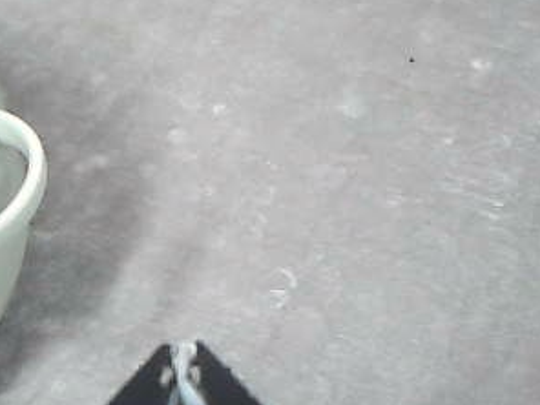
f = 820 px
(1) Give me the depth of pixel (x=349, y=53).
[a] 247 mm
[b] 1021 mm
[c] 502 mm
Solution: c
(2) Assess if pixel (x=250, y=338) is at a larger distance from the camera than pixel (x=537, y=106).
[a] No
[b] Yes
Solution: a
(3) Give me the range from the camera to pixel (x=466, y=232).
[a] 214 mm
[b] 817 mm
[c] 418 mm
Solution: c
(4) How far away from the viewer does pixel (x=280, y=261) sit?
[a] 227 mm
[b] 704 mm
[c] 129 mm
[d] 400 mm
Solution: d
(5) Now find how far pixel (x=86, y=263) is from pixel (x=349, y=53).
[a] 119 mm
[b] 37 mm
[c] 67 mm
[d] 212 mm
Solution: d
